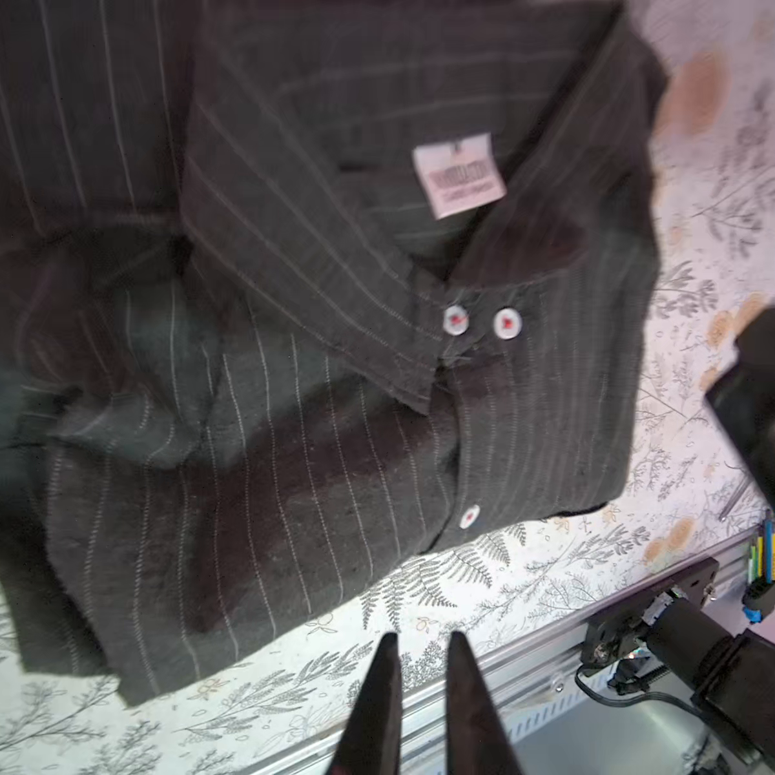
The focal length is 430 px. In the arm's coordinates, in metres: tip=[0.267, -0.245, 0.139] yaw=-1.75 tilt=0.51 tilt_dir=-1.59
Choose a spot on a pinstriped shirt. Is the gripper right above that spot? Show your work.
Pinstriped shirt: pixel (227, 426)
Where the gripper would land: (320, 477)
Error right in the image ≈ -0.026 m
Error up in the image ≈ 0.018 m
Image right, in the arm's axes = (cos(yaw), sin(yaw)) = (cos(-1.75), sin(-1.75)) = (-0.178, -0.984)
Image up, in the arm's axes = (-sin(yaw), cos(yaw)) = (0.984, -0.178)
Move = error right × image right + error up × image up = -0.026 × (-0.178, -0.984) + 0.018 × (0.984, -0.178) = (0.022, 0.022) m
New position = tip + move = (0.267, -0.245) + (0.022, 0.022) = (0.289, -0.223) m
Length of the move = √(0.022² + 0.022²) = 0.031 m
Lined up (within 0.02 m)? 0.031 ≥ 0.02, so no
